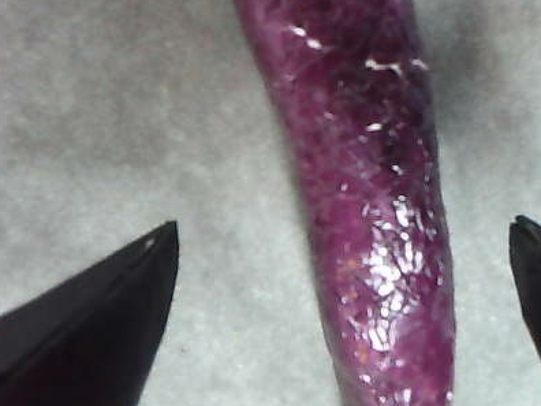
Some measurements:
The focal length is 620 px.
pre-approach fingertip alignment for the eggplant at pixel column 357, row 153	Right: 0.3 centimeters and up: 2.2 centimeters.
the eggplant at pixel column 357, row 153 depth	12.2 centimeters.
